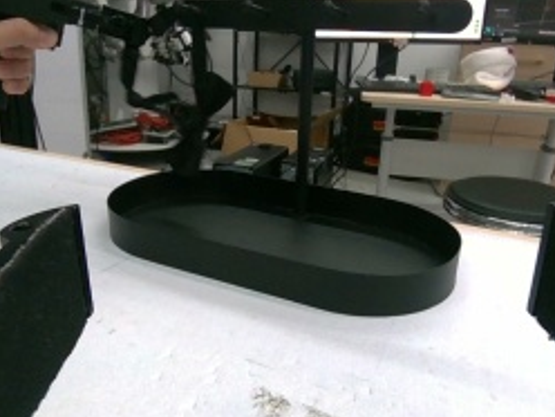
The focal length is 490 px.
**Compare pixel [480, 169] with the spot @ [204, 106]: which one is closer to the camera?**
The spot @ [204, 106]

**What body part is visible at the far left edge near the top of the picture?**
It is a person's hand.

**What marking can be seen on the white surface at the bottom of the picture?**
There is a dark, smudgy scuff on it.

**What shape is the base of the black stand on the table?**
It is a long oval with rounded ends.

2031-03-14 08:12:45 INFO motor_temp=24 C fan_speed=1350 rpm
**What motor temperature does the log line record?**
The log line records a motor temperature of 24 C.

